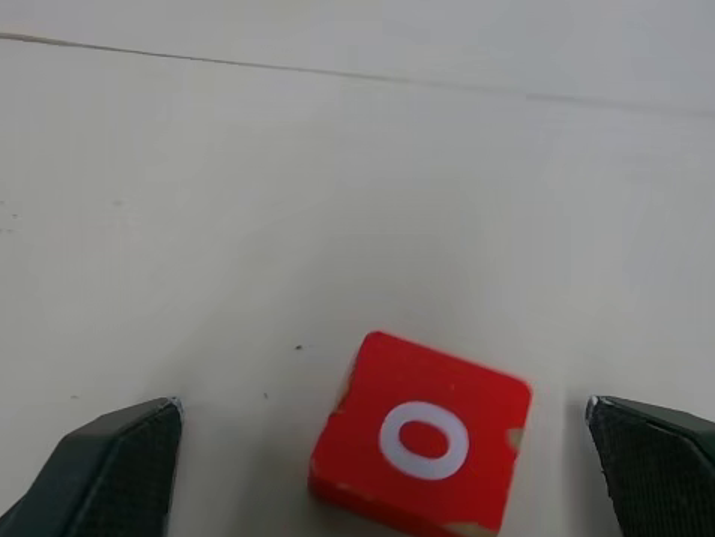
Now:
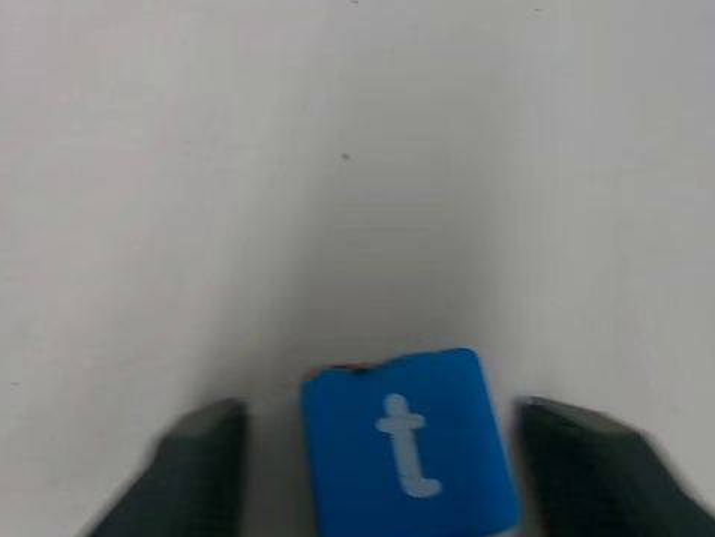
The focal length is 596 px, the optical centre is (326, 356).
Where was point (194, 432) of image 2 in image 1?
on the gripper
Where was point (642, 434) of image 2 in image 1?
on the gripper
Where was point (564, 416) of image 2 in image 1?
on the gripper
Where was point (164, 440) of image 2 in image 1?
on the gripper
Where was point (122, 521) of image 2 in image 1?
on the gripper
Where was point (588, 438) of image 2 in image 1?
on the gripper
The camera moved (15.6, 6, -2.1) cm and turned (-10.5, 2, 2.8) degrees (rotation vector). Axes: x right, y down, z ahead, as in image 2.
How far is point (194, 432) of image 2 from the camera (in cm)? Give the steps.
In image 1: it moves with the camera, so can't triangulate
Estimated depth: about 8.7 cm
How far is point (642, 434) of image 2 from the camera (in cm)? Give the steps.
In image 1: it moves with the camera, so can't triangulate
Estimated depth: about 8.0 cm
